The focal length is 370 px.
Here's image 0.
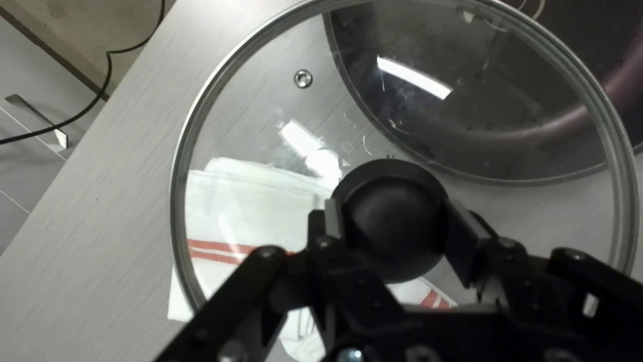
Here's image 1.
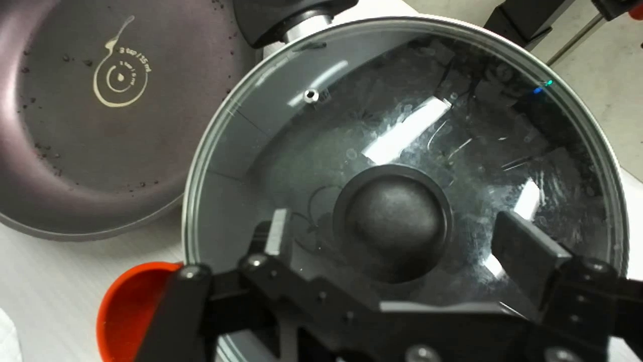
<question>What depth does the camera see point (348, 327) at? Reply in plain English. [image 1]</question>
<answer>The range from the camera to point (348, 327) is 8.3 cm.</answer>
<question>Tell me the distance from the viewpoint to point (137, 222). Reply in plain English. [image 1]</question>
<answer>The distance from the camera to point (137, 222) is 29.5 cm.</answer>
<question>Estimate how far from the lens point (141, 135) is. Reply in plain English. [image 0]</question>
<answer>From the lens, point (141, 135) is about 37.5 cm away.</answer>
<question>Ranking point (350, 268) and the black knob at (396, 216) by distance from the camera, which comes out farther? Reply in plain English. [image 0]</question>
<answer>Of point (350, 268) and the black knob at (396, 216), the more distant from the viewpoint is the black knob at (396, 216).</answer>
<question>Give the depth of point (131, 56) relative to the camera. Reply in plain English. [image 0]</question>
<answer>The distance from the camera to point (131, 56) is 122.0 cm.</answer>
